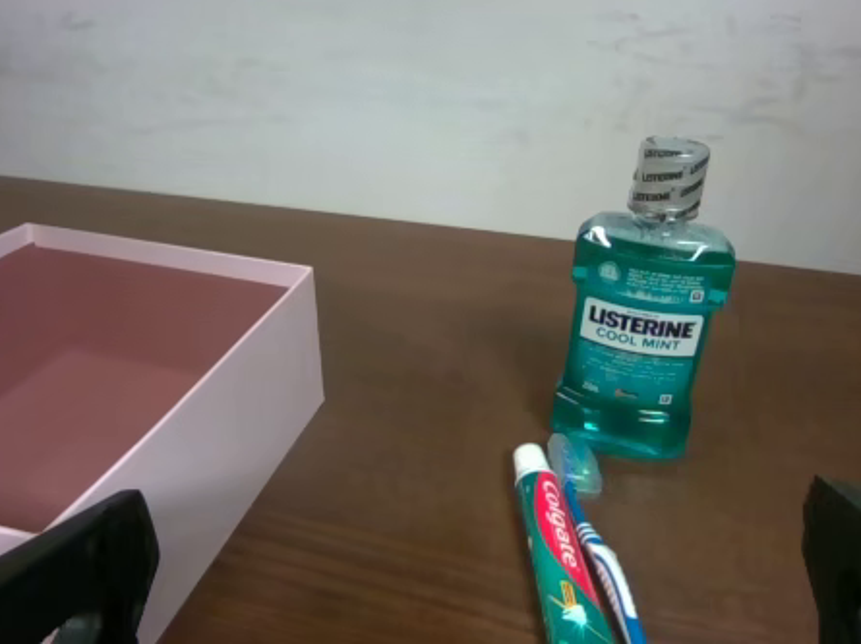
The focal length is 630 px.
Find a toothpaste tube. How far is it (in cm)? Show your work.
Location: (569, 586)
Endpoints: (530, 556), (578, 540)
Size in pixels = √((578 − 530)² + (556 − 540)²) = 51 px
Physical size ≈ 2.2 cm
Distance = focal length × physical size ÷ size in pixels = 630 × 2.2 ÷ 51 = 27.2 cm
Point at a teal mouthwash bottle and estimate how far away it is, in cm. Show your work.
Location: (656, 260)
Endpoints: (573, 277), (714, 312)
Size in pixels = √((714 − 573)² + (312 − 277)²) = 145 px
Physical size ≈ 7.1 cm
Distance = focal length × physical size ÷ size in pixels = 630 × 7.1 ÷ 145 = 30.8 cm
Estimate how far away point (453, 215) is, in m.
0.64
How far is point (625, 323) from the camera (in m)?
0.32
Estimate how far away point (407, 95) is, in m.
0.59
